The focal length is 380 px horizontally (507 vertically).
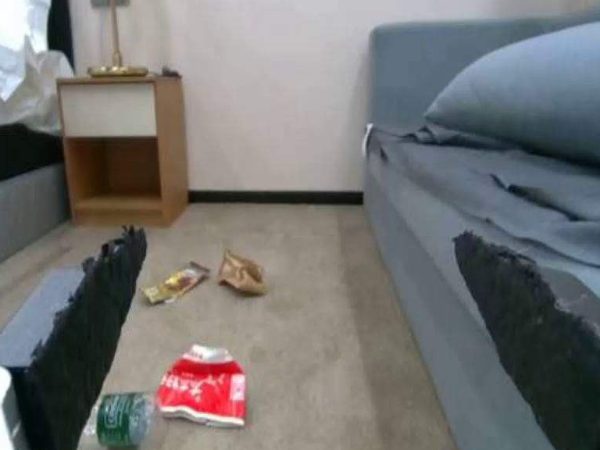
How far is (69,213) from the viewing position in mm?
1541

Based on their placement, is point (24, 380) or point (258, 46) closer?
point (24, 380)

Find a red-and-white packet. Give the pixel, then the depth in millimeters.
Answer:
(204, 386), 652 millimeters

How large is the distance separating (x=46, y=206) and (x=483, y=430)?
4.999ft

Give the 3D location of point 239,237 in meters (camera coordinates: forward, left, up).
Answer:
(1.390, 0.225, -0.037)

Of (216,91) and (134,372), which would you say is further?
(216,91)

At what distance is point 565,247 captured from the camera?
14.11 inches

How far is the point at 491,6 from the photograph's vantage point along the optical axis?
5.266ft

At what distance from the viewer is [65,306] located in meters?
0.074

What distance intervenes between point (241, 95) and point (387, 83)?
628 millimetres

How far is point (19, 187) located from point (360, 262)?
1177 millimetres

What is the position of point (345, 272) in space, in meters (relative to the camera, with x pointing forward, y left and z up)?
(1.153, -0.135, -0.108)

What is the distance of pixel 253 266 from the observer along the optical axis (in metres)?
1.019

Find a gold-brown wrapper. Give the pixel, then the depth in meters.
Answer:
(175, 281), 1.045 meters

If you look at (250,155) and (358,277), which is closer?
(358,277)

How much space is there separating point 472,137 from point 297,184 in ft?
3.179

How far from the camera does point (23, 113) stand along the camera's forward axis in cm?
122.1

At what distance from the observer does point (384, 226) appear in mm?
1151

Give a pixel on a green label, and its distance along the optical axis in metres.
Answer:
[122,419], 0.545 metres

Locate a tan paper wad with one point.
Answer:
(241, 273)

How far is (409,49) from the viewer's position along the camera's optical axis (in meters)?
1.531
